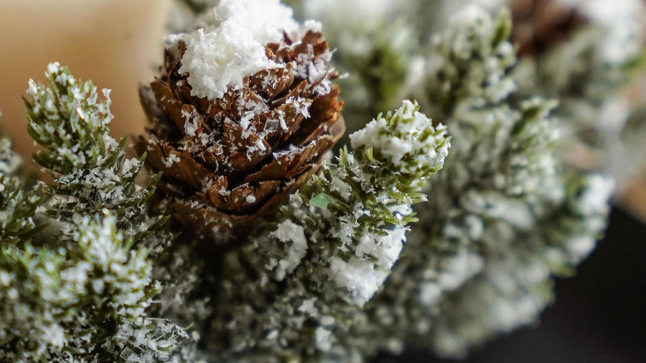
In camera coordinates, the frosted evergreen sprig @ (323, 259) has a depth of 0.21 m.
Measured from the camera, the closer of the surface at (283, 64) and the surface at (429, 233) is the surface at (283, 64).
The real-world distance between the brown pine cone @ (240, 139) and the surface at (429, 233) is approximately 0.05 m.
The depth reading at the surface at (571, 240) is 0.25 m.
